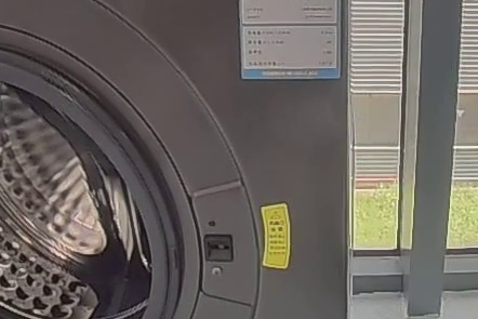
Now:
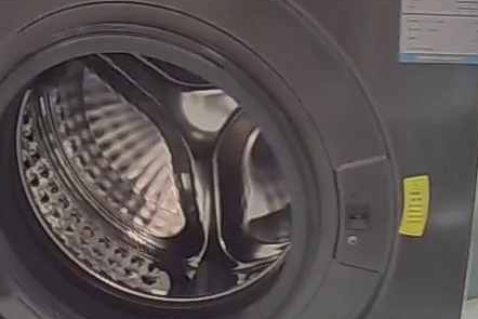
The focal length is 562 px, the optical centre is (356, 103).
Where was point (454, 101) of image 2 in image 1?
[312, 119]
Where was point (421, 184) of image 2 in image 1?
[279, 213]
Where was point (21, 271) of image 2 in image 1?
out of view
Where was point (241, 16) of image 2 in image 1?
[78, 34]
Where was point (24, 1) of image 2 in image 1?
out of view
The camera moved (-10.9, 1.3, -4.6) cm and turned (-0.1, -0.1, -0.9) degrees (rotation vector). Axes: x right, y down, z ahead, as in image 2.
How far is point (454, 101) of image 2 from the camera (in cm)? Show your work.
Match in image 1: (312, 119)
Lens distortion: small
With the camera's turn undone = (312, 119) rotated by (0.1, 0.1, 0.9) degrees = (313, 117)
Parallax in x = 313 − 454 = -141 px
Pixels from centre = 313 − 356 = -43 px
Depth = (focal length × move right − pixels from centre × move ahead) / parallax = (562 × (-10.9) − (-43) × (-4.6)) / (-141) = (-6125.8 − 197.8) / (-141) = -6323.6 / (-141) = 44.8 cm
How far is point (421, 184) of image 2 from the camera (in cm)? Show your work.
Match in image 1: (279, 213)
Lens distortion: small
With the camera's turn undone = (279, 213) rotated by (0.1, 0.1, 0.9) degrees = (278, 211)
Parallax in x = 278 − 421 = -143 px
Pixels from centre = 278 − 356 = -78 px
Depth = (focal length × move right − pixels from centre × move ahead) / parallax = (562 × (-10.9) − (-78) × (-4.6)) / (-143) = (-6125.8 − 358.8) / (-143) = -6484.6 / (-143) = 45.3 cm
